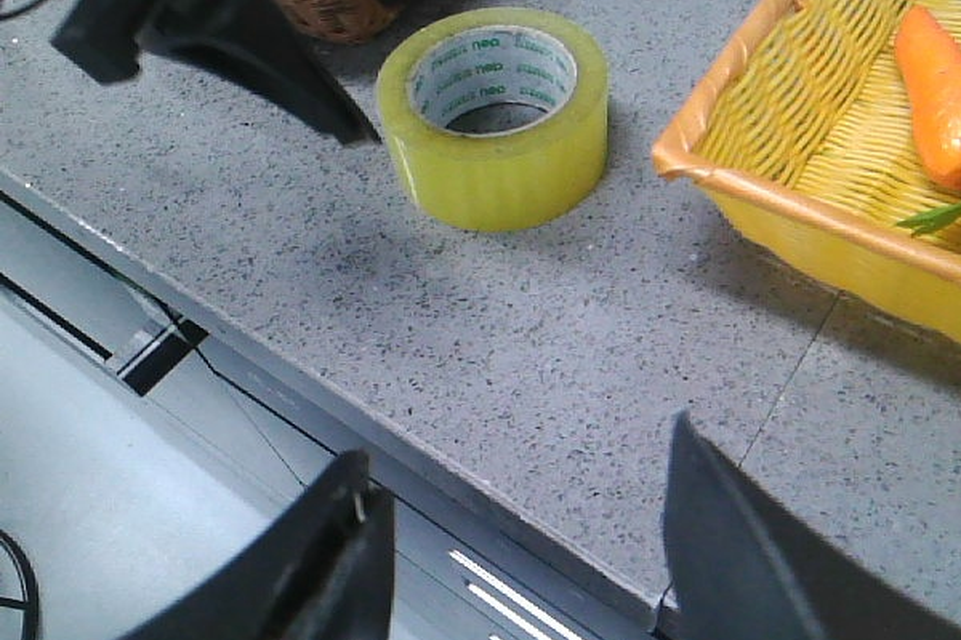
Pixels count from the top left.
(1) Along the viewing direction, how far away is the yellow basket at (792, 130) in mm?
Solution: 357 mm
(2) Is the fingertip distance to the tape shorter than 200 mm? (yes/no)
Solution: No
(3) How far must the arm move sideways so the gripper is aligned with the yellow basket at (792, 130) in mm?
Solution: Right 123 mm
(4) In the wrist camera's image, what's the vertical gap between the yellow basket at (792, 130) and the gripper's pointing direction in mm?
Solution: Up 12 mm
